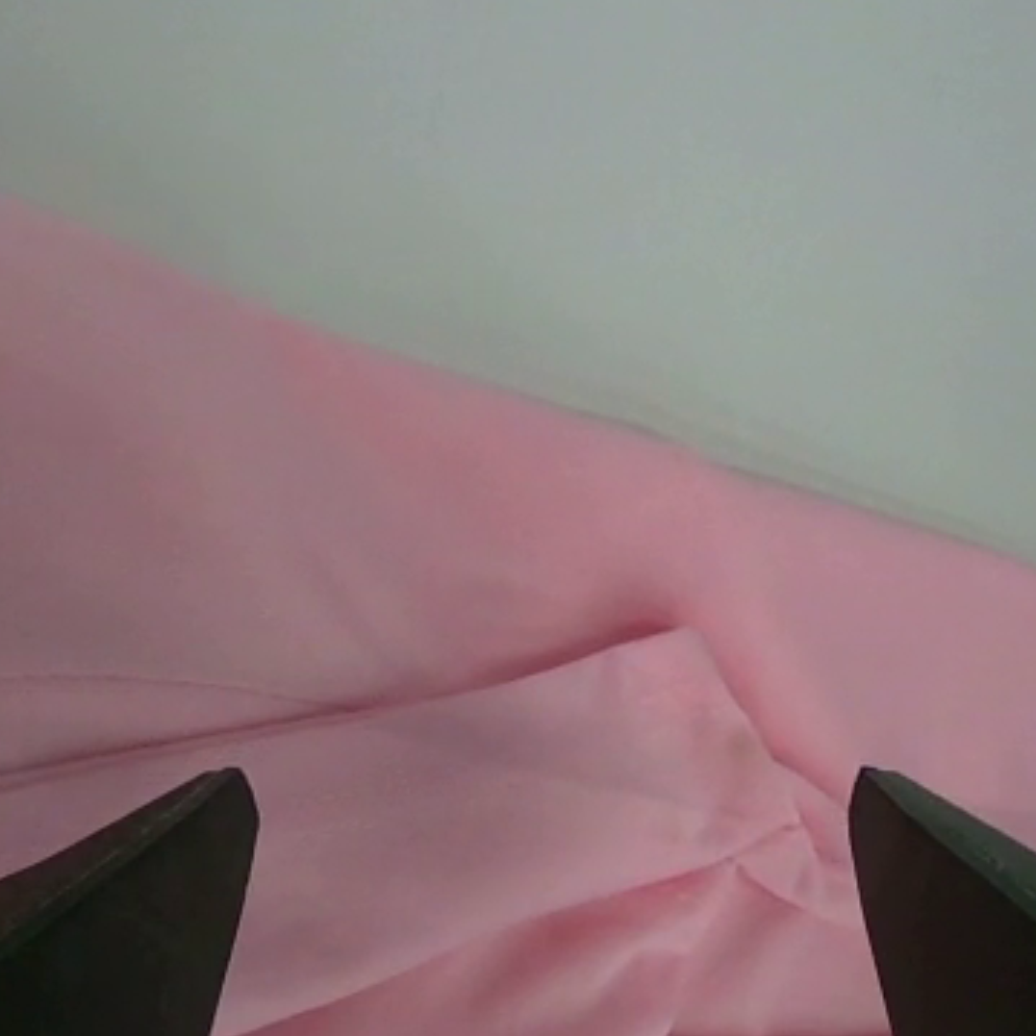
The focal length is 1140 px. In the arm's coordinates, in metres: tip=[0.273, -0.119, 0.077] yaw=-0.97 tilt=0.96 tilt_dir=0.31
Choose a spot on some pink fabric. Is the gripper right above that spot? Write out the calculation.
Pink fabric: pixel (24, 529)
Going straight down, the gripper lands at: (422, 761)
Gap right in the image ~ -0.067 m
Gap up in the image ~ 0.040 m
Image right, in the arm's axes = (cos(yaw), sin(yaw)) = (cos(-0.97), sin(-0.97)) = (0.565, -0.825)
Image up, in the arm's axes = (-sin(yaw), cos(yaw)) = (0.825, 0.565)
Move = gap right * image right + gap up * image up = -0.067 * (0.565, -0.825) + 0.040 * (0.825, 0.565) = (-0.005, 0.078) m
Goal = tip + move = (0.273, -0.119) + (-0.005, 0.078) = (0.268, -0.041) m
Length of the move = sqrt((-0.005)**2 + 0.078**2) = 0.078 m
Lined up (within 0.02 m)? 0.078 >= 0.02, so no
